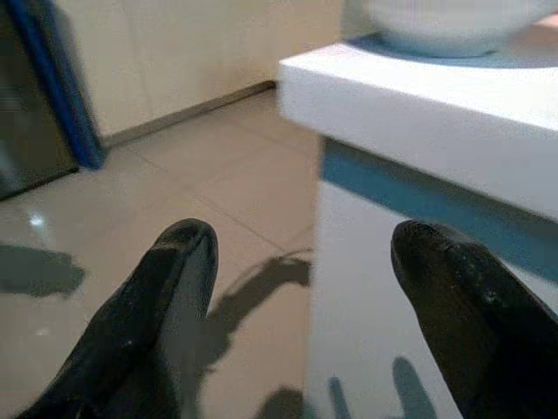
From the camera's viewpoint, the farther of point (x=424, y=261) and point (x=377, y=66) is point (x=377, y=66).
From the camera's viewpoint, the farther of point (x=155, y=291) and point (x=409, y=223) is point (x=409, y=223).
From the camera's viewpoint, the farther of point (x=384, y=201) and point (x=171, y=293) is point (x=384, y=201).
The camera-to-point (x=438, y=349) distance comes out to 3.2 inches.
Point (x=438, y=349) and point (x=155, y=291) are 2.5 inches apart.
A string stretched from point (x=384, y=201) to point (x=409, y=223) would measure 4.9 inches.
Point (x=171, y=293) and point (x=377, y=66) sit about 6.8 inches from each other.
